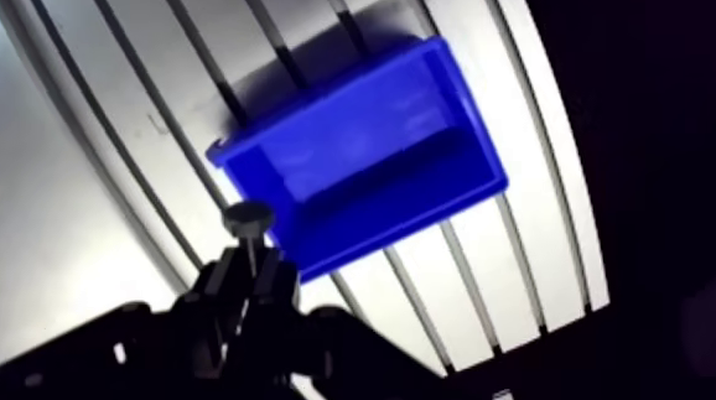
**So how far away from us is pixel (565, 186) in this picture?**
Depth: 36.5cm.

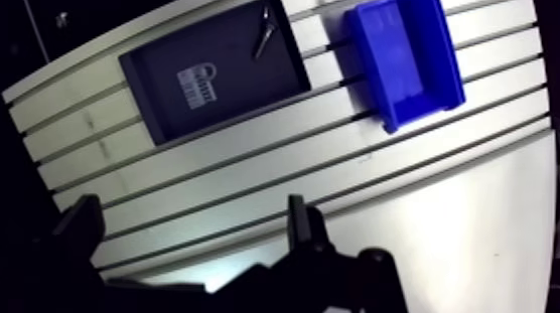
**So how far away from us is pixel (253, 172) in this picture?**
Depth: 52.6cm.

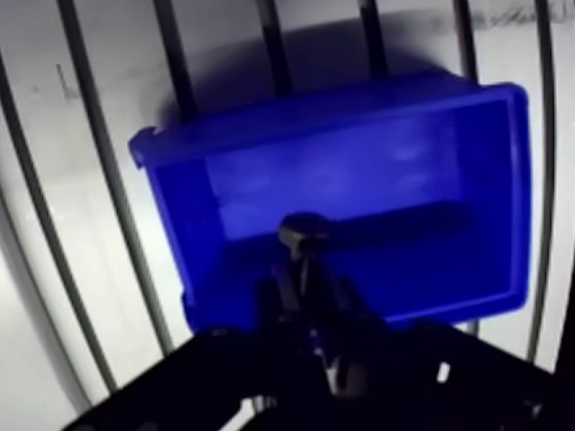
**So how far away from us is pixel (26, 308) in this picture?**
Depth: 28.6cm.

